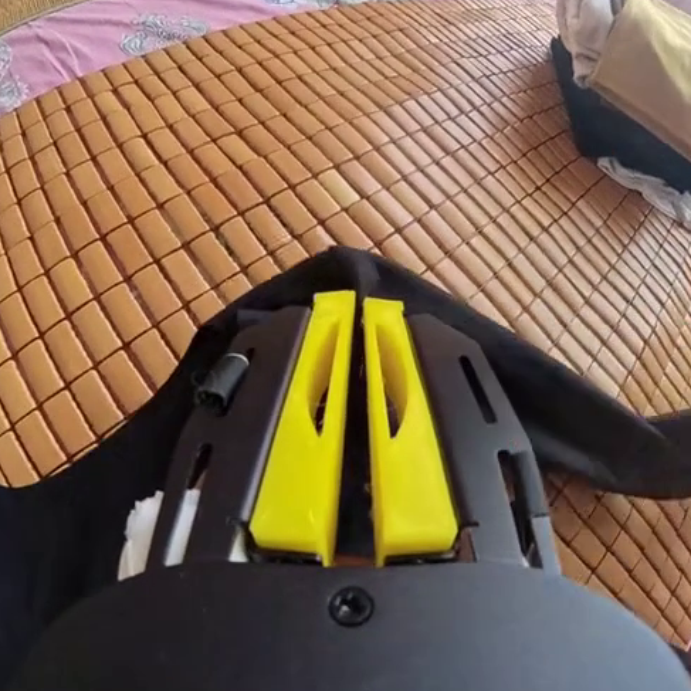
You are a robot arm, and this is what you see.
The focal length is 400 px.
The surface at 464,166 is further than the surface at 158,427 by how much?
Answer:
roughly 132 millimeters
depth check: the surface at 674,195 vs the surface at 94,145, which is farther
Answer:
the surface at 674,195
which one is more distant the surface at 112,386 or the surface at 525,128
Answer:
the surface at 525,128
how far between the surface at 674,195 and the surface at 112,386
Answer:
roughly 662 millimeters
